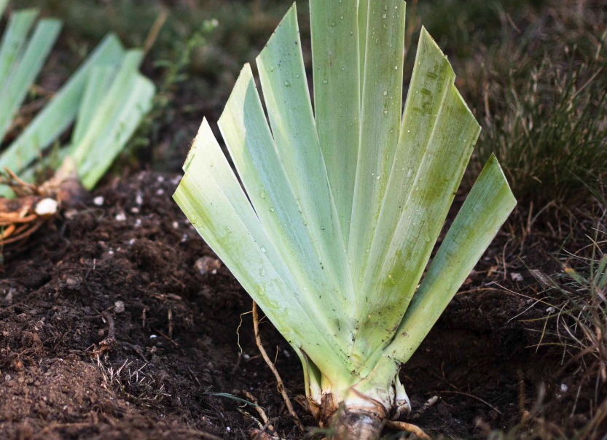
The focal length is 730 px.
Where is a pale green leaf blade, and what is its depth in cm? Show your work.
Position in the image: (277, 202)
Opposite edges: (232, 93), (345, 364)
Apparent span = sqrt((345 - 232)^2 + (364 - 93)^2) = 294 px
True span: about 17.3 cm
Depth = focal length * true span / apparent span = 730 * 17.3 / 294 = 43.0 cm
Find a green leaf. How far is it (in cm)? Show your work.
Position in the image: (248, 238)
Opposite edges: (197, 135), (326, 371)
Apparent span = sqrt((326 - 197)^2 + (371 - 135)^2) = 269 px
True span: about 15.4 cm
Depth = focal length * true span / apparent span = 730 * 15.4 / 269 = 41.8 cm
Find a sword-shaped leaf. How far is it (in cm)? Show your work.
Position in the image: (303, 152)
Opposite edges: (277, 28), (342, 312)
Apparent span = sqrt((342 - 277)^2 + (312 - 28)^2) = 291 px
True span: about 17.5 cm
Depth = focal length * true span / apparent span = 730 * 17.5 / 291 = 43.9 cm
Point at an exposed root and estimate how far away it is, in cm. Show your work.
Position in the image: (273, 368)
Opposite edges: (253, 302), (301, 430)
Apparent span = sqrt((301 - 253)^2 + (430 - 302)^2) = 137 px
True span: about 8.3 cm
Depth = focal length * true span / apparent span = 730 * 8.3 / 137 = 44.2 cm
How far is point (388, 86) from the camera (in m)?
0.428
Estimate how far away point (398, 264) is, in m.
0.420
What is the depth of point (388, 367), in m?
0.424
